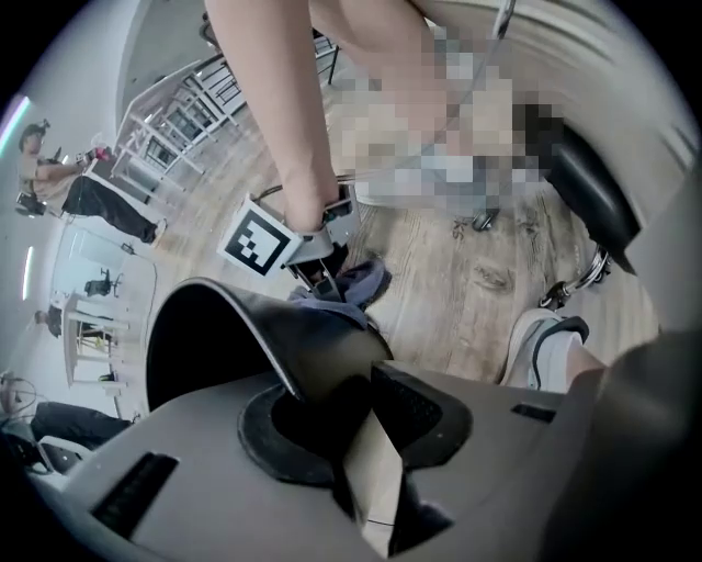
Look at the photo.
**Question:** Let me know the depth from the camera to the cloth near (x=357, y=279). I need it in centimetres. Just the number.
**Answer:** 27.5

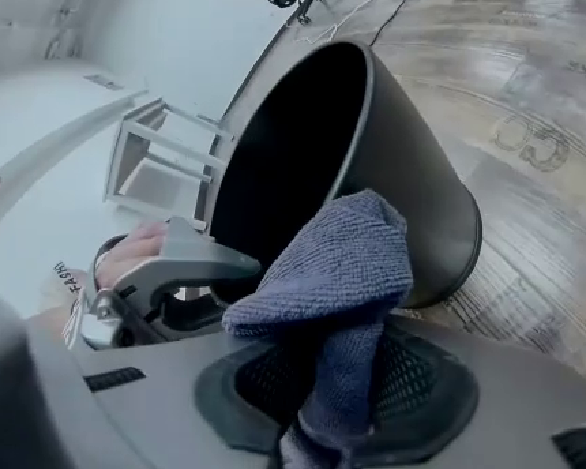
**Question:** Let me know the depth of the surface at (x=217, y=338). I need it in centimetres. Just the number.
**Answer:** 7.9

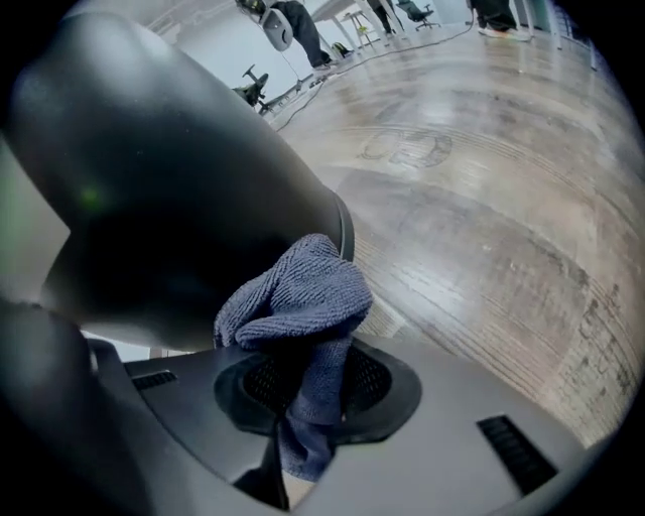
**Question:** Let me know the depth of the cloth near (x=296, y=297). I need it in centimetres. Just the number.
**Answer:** 7.5

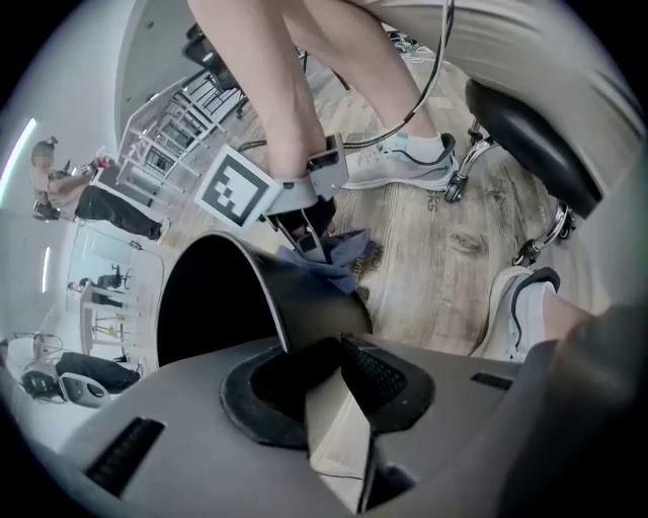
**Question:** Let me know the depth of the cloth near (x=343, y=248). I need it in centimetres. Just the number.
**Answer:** 22.4

